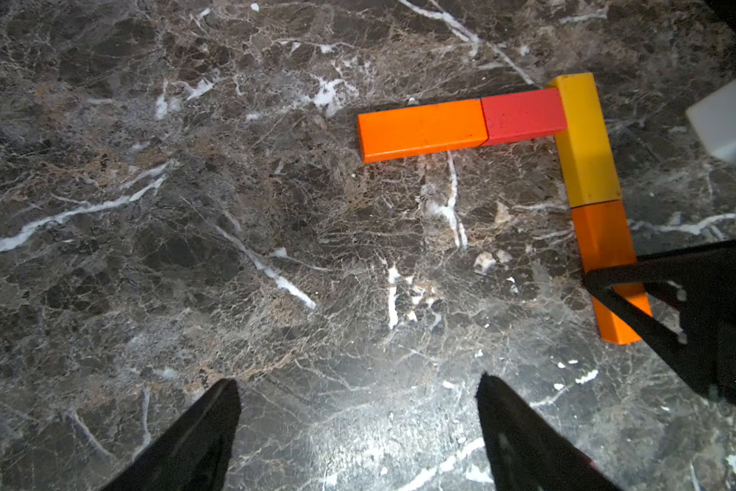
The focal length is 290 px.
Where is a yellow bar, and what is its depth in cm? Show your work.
Position in the image: (585, 156)
Edge pixels: (568, 75), (596, 203)
Size in the image = √((596 - 568)² + (203 - 75)²) = 131 px
Actual size ≈ 9.0 cm
Depth = focal length × actual size / size in the image = 290 × 9.0 / 131 = 19.9 cm
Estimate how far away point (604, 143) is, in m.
0.21
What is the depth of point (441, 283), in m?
0.21
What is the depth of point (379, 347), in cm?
19.8
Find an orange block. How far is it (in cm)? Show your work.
Position in the image: (403, 132)
Edge pixels: (360, 139), (483, 120)
Size in the image = √((483 - 360)² + (139 - 120)²) = 124 px
Actual size ≈ 8.9 cm
Depth = focal length × actual size / size in the image = 290 × 8.9 / 124 = 20.8 cm
